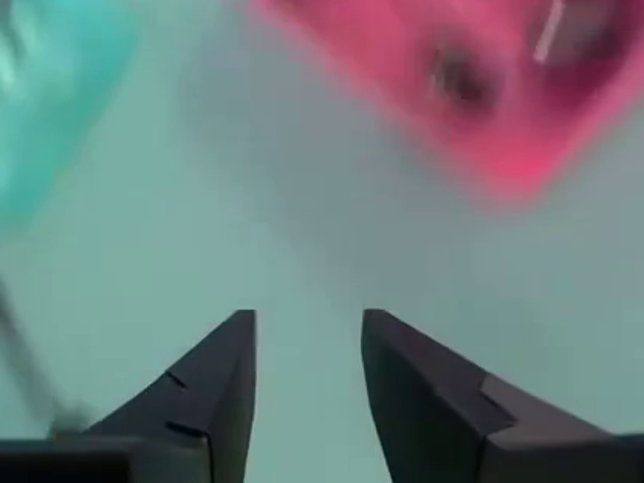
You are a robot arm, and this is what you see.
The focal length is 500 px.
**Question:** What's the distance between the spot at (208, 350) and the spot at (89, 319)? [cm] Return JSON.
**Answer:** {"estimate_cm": 26.3}

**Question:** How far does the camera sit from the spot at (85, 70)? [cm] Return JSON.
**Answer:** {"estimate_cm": 36.4}

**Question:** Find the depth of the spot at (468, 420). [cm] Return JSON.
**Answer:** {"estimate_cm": 6.5}

